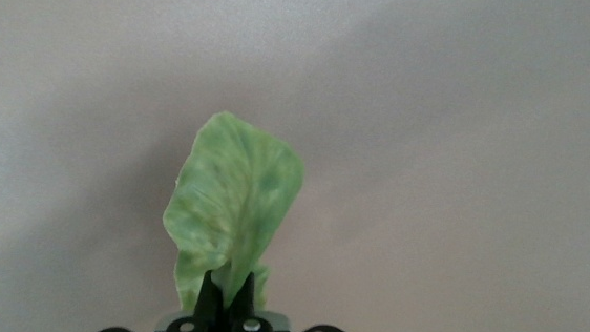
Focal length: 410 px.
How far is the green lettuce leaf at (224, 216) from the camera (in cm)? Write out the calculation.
Physical size ≈ 4.1 cm
Edge pixels: (170, 199), (274, 232)
Apparent size = √((274 − 170)² + (232 − 199)²) = 109 px
Distance = focal length × physical size / apparent size = 410 × 4.1 / 109 = 15.4 cm
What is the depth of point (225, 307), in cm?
13.9
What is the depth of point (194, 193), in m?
0.15
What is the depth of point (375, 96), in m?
0.25
